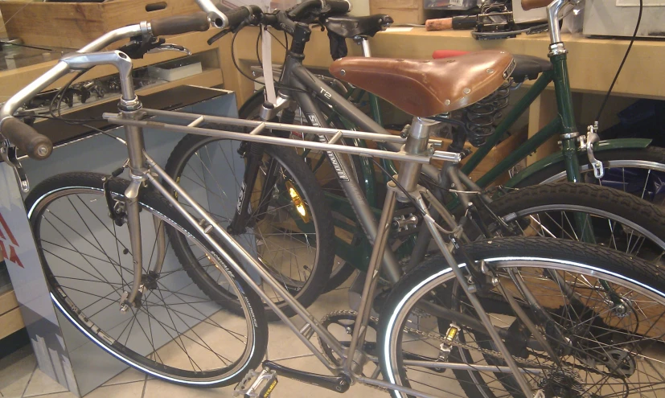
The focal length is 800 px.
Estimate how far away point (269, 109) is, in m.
1.840
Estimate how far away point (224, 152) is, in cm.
225.5
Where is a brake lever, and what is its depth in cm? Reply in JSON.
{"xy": [227, 32], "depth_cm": 165.2}
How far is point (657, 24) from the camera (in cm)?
168.1
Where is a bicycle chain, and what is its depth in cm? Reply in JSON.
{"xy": [453, 343], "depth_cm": 163.1}
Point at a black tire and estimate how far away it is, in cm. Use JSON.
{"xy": [153, 285], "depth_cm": 193.6}
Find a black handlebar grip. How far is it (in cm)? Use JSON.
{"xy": [180, 24], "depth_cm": 149.9}
